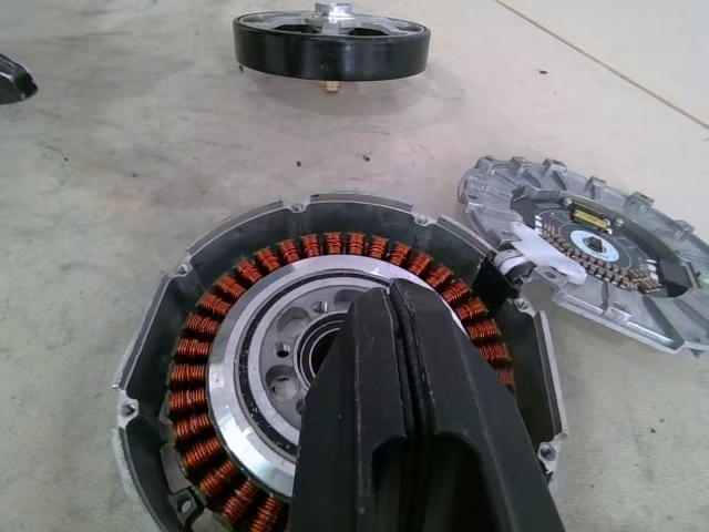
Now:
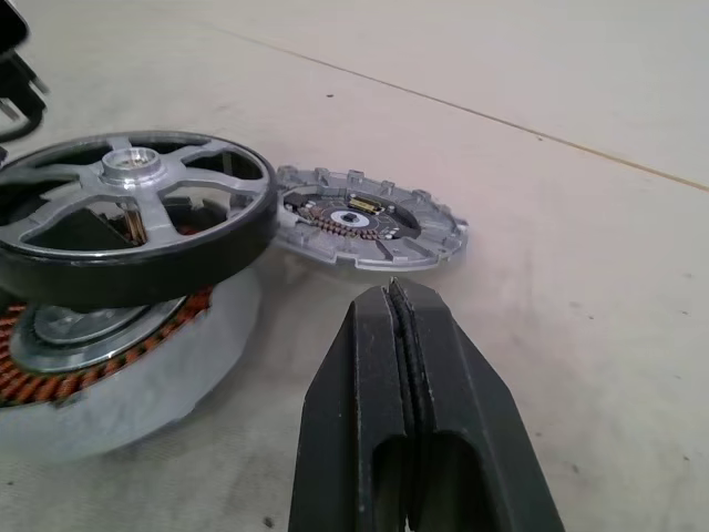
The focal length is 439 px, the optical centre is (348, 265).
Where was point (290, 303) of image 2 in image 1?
hidden
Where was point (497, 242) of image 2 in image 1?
out of view
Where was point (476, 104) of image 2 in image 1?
out of view
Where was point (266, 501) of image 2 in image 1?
out of view
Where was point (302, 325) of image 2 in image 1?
hidden
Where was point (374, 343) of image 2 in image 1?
on the gripper
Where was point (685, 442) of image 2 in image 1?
out of view
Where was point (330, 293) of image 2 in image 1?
hidden
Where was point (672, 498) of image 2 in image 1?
out of view
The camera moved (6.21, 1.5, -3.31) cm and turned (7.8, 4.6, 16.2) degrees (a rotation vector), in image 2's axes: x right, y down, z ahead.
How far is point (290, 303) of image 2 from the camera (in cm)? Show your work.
Same point in image 1: hidden, so can't triangulate
Depth ≈ 16.4 cm
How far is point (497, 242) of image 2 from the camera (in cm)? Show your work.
Same point in image 1: out of view, so can't triangulate
Depth ≈ 17.3 cm
